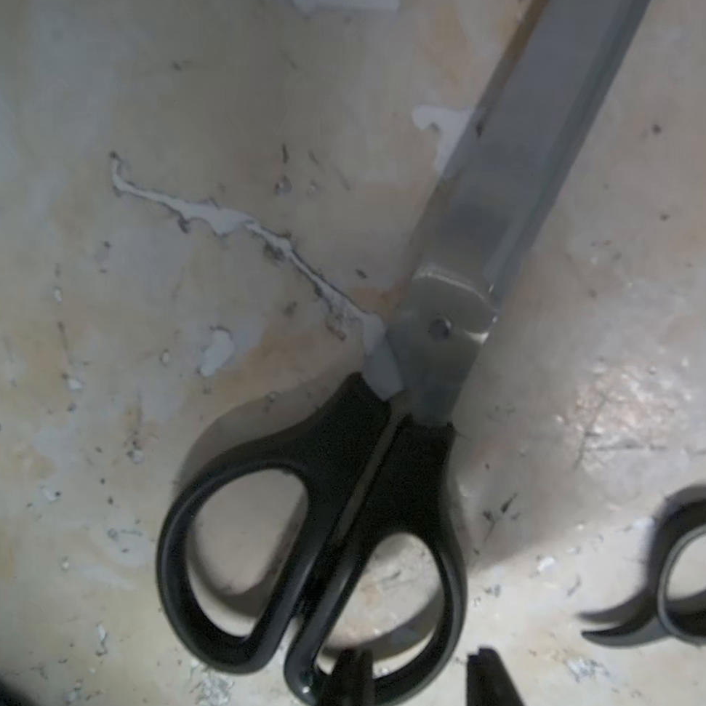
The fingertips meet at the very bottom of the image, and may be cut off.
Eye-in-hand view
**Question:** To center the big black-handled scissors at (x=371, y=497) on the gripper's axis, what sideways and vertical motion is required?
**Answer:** left by 0.2 in, up by 1.1 in

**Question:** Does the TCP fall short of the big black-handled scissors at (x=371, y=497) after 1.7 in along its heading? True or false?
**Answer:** false

